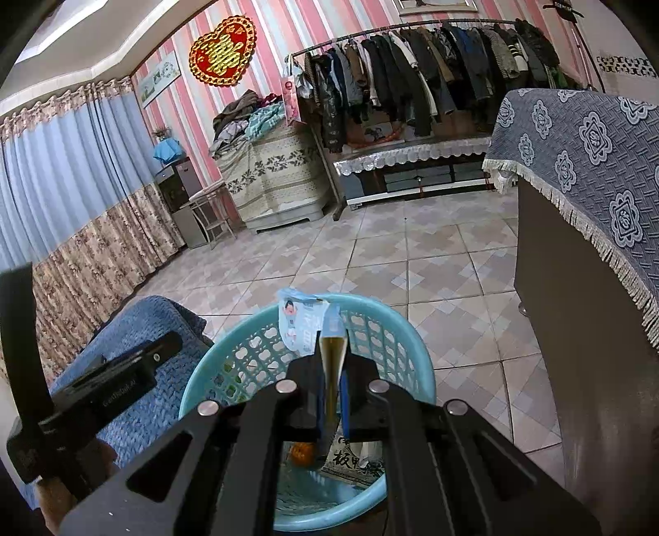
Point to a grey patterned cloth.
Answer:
[584,172]

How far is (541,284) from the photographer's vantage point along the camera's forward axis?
1.617ft

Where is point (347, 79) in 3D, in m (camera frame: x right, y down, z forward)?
(0.103, -1.180, 1.247)

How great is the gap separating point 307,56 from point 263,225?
1439mm

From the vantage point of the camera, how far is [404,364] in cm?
22.2

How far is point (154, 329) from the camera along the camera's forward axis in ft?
1.224

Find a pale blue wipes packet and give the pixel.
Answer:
[299,325]

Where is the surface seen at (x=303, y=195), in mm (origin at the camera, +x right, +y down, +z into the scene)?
(-213, -581, 1908)

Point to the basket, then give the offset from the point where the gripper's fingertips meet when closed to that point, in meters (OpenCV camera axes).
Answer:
(395, 325), offset (0.059, 0.014, 0.097)

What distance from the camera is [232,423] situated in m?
0.067

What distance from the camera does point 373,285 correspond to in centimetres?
110.6

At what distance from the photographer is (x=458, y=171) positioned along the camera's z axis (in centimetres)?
158.4

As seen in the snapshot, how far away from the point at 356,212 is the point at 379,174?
34.3 centimetres

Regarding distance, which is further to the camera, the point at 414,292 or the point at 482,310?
the point at 414,292

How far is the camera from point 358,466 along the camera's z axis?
0.270 metres

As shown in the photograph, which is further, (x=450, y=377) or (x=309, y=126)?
(x=309, y=126)

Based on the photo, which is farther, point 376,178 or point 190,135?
point 190,135

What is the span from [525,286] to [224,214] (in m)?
2.648

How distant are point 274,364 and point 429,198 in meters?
1.734

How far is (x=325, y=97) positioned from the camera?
4.497ft
